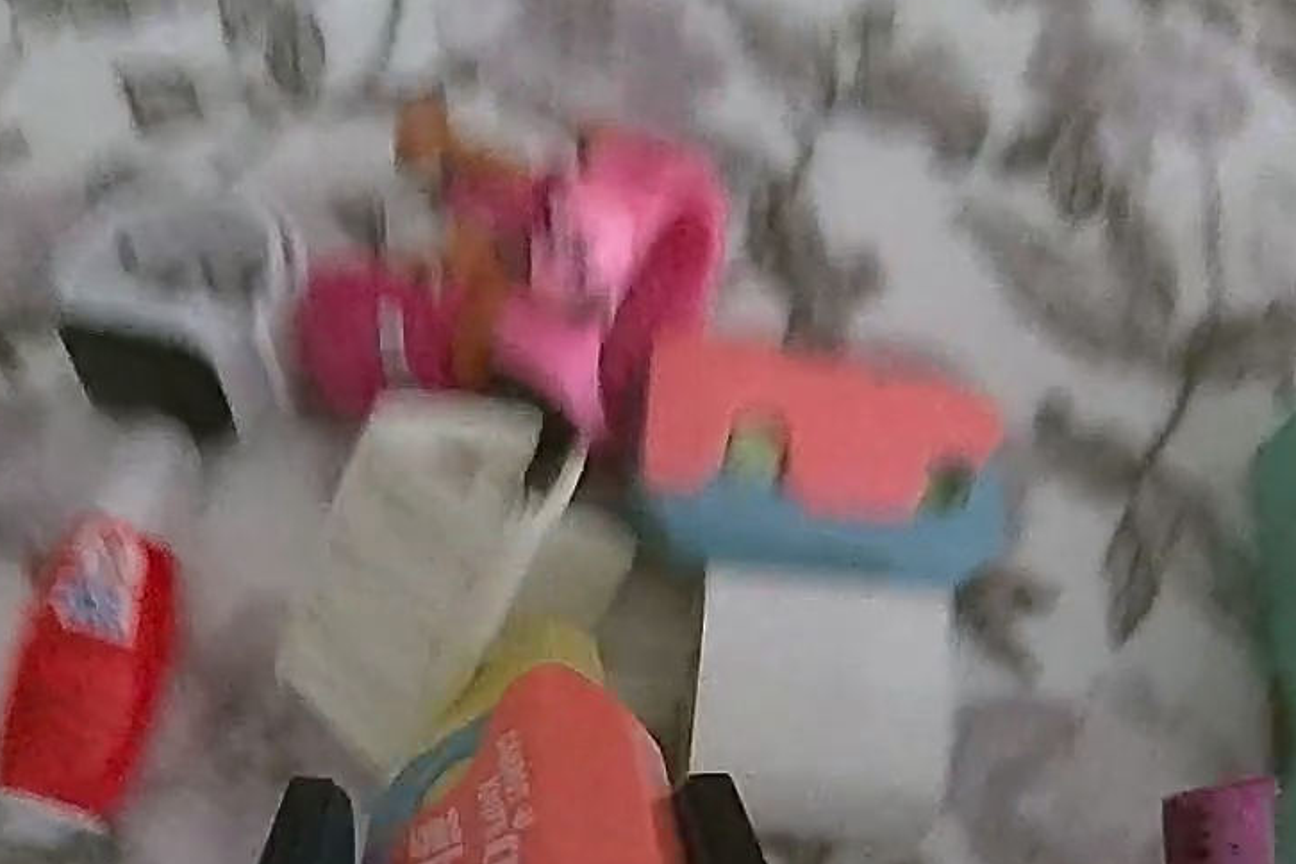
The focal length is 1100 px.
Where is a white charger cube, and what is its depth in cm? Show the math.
Location: (825, 698)
Endpoints: (810, 832), (836, 578)
Apparent size = √((836 − 810)² + (832 − 578)²) = 255 px
Physical size ≈ 4.1 cm
Distance = focal length × physical size / apparent size = 1100 × 4.1 / 255 = 17.7 cm
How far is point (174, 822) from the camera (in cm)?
17.5
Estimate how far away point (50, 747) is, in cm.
16.8
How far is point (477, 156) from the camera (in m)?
0.20
